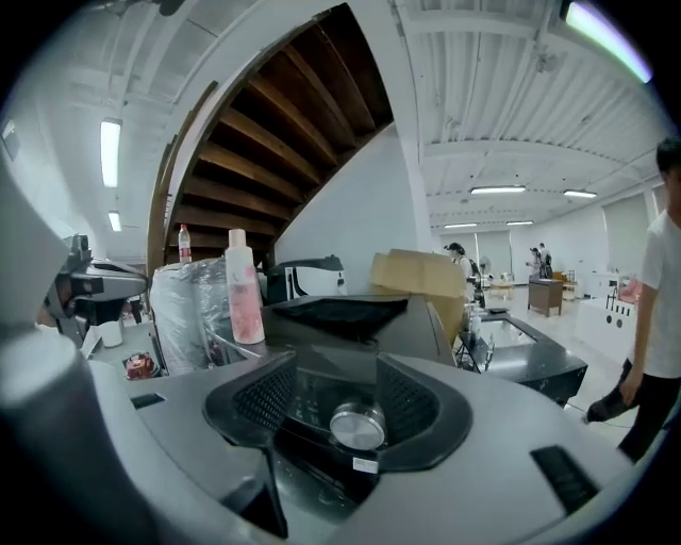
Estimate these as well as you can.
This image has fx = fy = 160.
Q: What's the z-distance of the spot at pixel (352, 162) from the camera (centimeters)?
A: About 149.3 cm.
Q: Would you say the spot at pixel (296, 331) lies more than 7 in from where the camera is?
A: Yes.
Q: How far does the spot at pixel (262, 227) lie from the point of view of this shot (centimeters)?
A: About 168.5 cm.
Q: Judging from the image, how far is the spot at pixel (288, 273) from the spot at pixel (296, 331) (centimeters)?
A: About 107.1 cm.
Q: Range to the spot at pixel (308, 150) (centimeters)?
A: About 122.8 cm.
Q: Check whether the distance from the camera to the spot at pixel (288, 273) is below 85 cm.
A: No.
